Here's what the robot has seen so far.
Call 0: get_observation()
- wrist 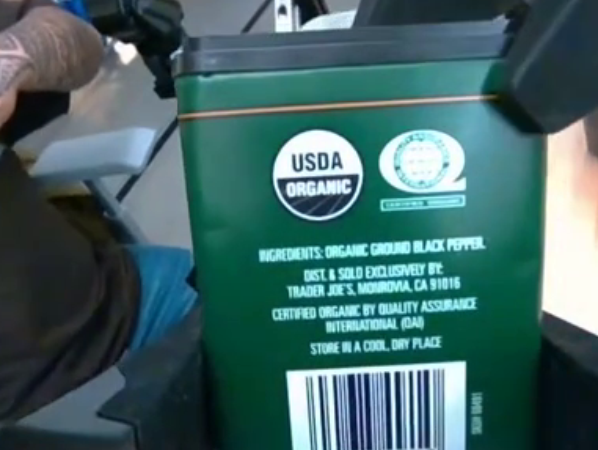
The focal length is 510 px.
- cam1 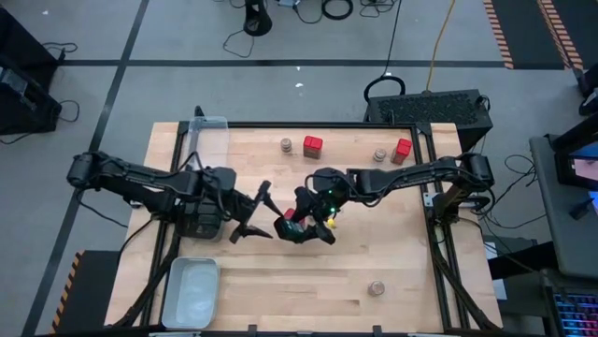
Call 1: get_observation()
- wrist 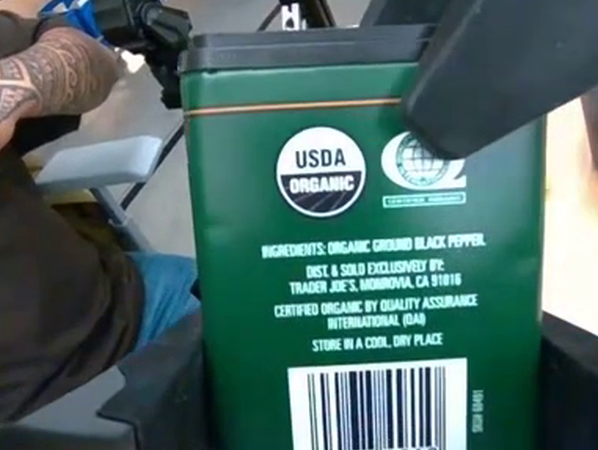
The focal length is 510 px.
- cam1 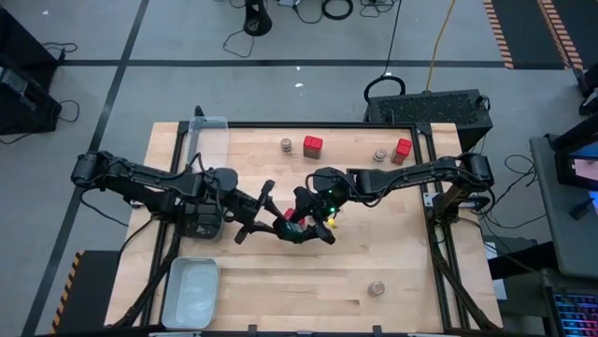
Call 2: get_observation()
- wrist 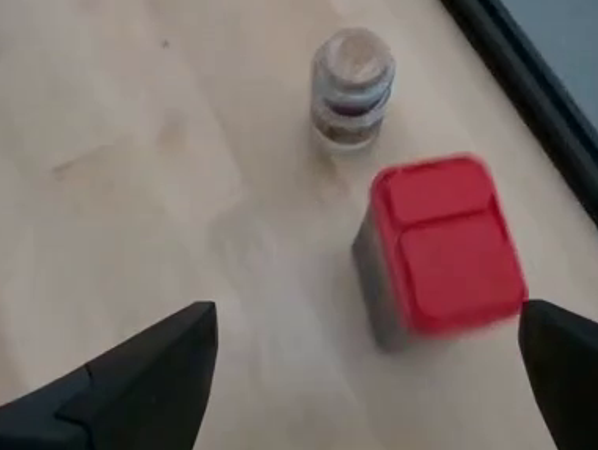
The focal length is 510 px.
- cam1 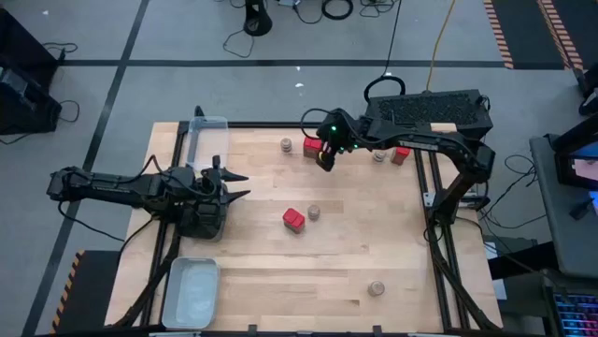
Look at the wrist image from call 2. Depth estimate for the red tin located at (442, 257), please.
18.1 centimetres
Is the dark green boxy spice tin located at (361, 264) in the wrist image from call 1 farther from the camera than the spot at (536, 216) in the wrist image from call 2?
Nope
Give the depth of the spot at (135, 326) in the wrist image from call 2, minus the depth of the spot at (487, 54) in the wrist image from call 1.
18.7 centimetres
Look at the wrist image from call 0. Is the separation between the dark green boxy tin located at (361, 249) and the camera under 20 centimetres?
Yep
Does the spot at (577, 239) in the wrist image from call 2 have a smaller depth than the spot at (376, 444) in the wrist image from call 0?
Nope
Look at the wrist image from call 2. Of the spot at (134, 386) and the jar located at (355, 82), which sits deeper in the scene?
The jar located at (355, 82)
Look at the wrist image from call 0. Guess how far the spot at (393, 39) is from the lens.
7.3 centimetres
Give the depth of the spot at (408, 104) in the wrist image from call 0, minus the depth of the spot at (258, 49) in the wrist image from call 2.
-23.4 centimetres
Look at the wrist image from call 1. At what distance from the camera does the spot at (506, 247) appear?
7.7 centimetres
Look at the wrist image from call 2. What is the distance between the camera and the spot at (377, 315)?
25.4 centimetres
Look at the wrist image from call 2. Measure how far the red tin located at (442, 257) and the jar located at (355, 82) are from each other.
9.5 centimetres
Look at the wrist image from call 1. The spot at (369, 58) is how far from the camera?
7.4 centimetres
